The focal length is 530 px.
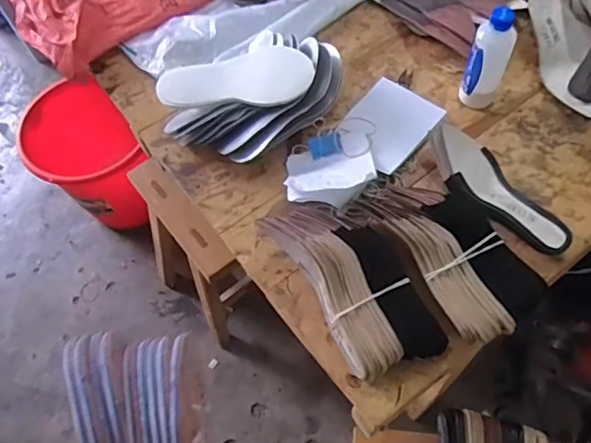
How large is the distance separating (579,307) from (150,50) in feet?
3.778

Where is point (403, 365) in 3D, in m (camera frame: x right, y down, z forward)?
(0.141, 0.188, 0.685)

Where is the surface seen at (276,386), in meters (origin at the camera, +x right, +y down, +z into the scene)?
(-0.048, 0.423, 1.365)

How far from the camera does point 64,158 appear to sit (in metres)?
1.565

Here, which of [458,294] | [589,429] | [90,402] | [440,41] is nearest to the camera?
[90,402]

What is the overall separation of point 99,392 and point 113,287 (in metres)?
1.233

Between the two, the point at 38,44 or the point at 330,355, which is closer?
the point at 330,355

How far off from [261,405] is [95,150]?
910 mm

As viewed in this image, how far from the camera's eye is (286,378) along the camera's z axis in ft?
4.484

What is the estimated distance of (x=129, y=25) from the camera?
3.263 feet

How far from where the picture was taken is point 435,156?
0.817 meters

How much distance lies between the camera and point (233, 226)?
0.814 m

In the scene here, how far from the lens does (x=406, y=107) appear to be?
866mm

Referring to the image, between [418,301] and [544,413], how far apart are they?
33.60 inches

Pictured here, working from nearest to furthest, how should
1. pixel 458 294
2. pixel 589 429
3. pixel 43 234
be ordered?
pixel 458 294 < pixel 589 429 < pixel 43 234

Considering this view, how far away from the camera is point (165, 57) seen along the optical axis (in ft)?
3.112

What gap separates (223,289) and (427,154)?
25.93 inches

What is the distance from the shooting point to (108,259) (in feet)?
5.119

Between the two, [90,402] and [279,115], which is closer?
[90,402]

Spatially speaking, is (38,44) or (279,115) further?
(38,44)

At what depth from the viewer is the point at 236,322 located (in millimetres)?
1420

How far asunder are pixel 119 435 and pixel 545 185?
69.2 centimetres

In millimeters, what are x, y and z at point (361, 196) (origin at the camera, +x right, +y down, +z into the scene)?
(100, -38, 796)
